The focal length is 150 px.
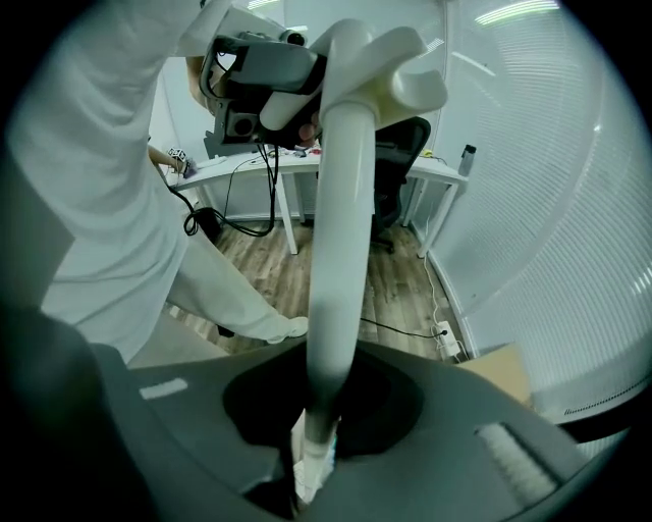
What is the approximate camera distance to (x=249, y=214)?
1.74 meters

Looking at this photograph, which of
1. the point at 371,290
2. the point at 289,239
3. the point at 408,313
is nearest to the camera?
the point at 408,313

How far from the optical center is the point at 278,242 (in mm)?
1482

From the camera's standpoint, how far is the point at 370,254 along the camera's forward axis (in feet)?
4.42

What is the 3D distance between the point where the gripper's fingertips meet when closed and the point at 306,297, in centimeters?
98.6

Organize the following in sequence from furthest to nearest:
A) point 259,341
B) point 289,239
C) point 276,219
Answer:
point 276,219 → point 289,239 → point 259,341

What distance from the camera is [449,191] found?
82.0cm

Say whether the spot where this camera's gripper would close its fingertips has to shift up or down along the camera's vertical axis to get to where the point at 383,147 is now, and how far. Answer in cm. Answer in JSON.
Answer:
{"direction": "up", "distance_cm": 58.3}

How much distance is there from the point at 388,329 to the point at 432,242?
2.950 feet

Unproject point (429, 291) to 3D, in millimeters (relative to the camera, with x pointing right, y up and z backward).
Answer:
(806, -229, -1060)

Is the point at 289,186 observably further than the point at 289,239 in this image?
Yes

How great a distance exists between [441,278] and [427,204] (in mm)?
723

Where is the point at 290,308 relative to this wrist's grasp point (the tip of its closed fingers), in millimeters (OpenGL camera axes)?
(-229, -264, -902)

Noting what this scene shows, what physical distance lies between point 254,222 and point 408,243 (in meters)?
1.74

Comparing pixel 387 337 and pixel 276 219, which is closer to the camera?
pixel 387 337

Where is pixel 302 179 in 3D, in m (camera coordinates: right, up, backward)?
(-0.227, 0.787, -1.377)

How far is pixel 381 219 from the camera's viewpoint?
89.5 cm

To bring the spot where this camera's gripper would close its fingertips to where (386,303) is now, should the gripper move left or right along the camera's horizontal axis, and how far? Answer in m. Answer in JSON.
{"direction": "right", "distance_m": 0.432}

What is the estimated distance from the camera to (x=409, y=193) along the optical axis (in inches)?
55.34

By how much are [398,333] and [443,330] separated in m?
0.31

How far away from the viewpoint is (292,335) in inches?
32.97

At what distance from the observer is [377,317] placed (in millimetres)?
952

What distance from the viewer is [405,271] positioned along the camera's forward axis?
119.9 centimetres

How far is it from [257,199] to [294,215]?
467 mm

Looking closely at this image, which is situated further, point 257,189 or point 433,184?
point 257,189

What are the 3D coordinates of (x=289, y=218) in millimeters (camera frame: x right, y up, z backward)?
(-263, 315, -1093)

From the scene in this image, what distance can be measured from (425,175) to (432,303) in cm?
87.1
